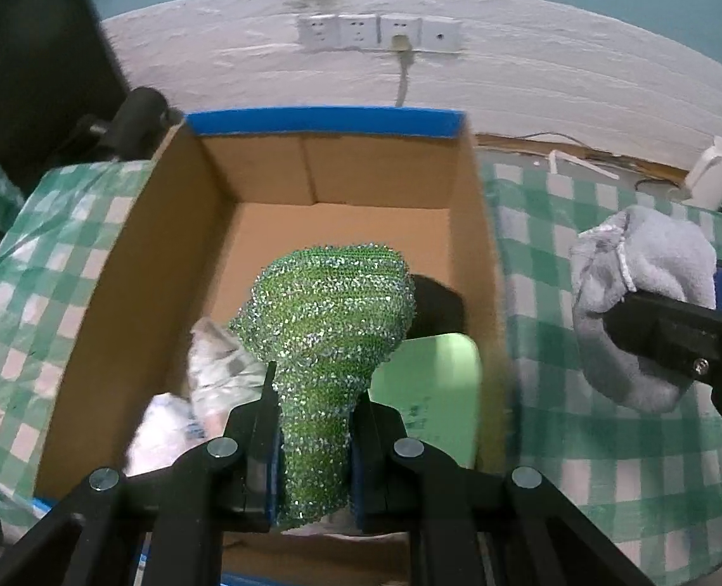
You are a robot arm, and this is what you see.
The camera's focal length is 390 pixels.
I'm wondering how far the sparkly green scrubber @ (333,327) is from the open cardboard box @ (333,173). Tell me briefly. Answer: It comes to 231 millimeters.
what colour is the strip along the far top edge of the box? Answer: it's blue.
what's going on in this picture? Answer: a black gripper is holding a sparkly green scrubber over an open cardboard box with a few items in it, on a table with a checked cloth, while another gripper at the right holds something grey and fuzzy.
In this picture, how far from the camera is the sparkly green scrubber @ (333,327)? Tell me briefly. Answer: It's 112 millimeters away.
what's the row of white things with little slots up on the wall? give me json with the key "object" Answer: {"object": "power outlets"}
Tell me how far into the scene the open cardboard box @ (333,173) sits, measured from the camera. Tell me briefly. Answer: That's 315 millimeters.
